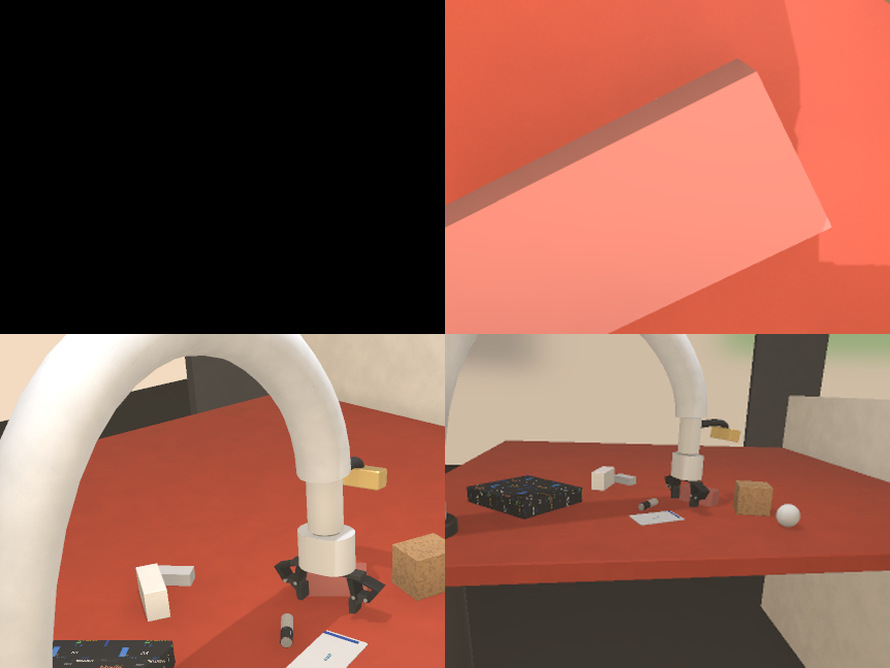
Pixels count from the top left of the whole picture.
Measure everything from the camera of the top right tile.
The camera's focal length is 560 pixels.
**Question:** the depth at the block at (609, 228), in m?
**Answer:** Approximately 0.104 m

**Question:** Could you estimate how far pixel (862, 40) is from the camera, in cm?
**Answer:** Approximately 12.4 cm

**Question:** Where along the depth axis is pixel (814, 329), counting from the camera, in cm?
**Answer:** Approximately 14.3 cm

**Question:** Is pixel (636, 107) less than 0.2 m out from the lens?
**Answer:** Yes

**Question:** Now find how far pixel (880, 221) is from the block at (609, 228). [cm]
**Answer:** Approximately 6.9 cm

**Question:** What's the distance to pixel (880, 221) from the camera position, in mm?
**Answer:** Approximately 135 mm

